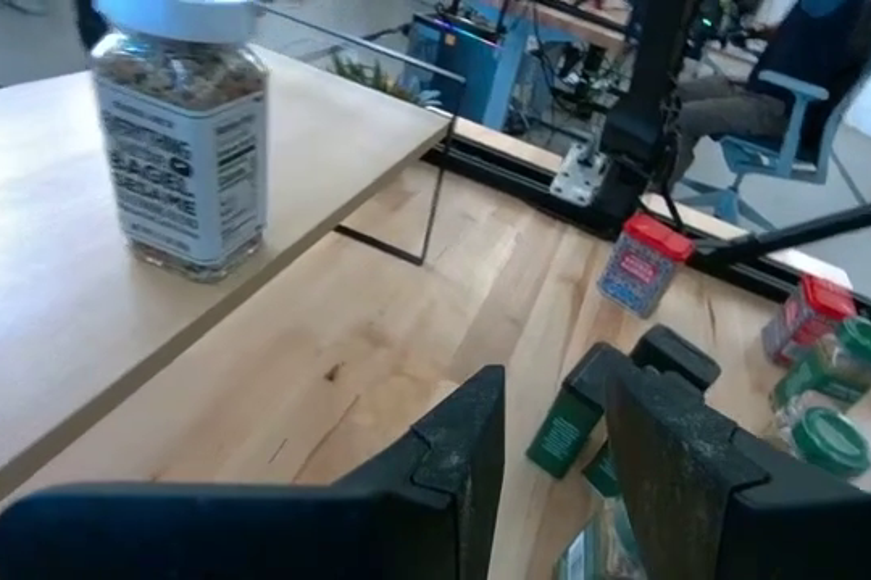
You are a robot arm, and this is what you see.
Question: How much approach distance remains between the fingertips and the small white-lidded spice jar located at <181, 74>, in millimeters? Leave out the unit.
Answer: 88

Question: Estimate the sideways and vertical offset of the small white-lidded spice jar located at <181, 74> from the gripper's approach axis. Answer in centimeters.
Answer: left 11.6 and up 6.5

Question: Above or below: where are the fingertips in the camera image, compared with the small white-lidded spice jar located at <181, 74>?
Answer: below

